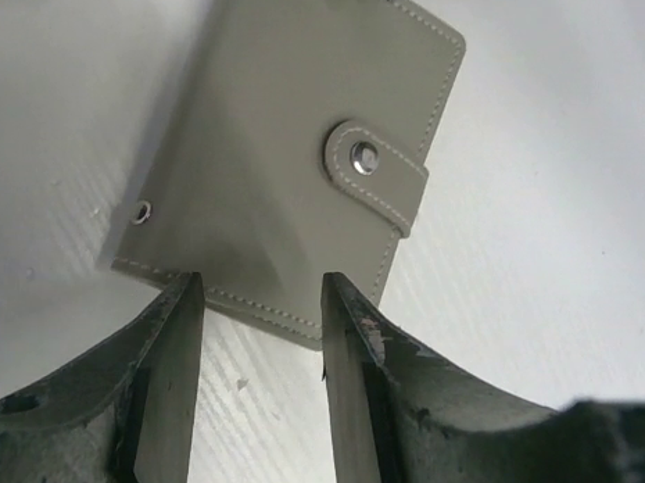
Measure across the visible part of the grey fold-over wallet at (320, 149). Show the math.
Physical span ≈ 7.8 cm
Opposite edges: (182, 94), (423, 190)
Apparent span = √((423 − 182)² + (190 − 94)²) = 259 px
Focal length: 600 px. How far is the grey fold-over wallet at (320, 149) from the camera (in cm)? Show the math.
Distance from the camera = focal length × physical span / apparent span = 600 × 7.8 / 259 = 18.1 cm
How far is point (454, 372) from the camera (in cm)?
8.5
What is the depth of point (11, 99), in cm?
14.9
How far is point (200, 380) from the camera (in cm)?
16.8
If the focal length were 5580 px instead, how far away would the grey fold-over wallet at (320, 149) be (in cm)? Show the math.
Distance from the camera = focal length × physical span / apparent span = 5580 × 7.8 / 259 = 168.0 cm
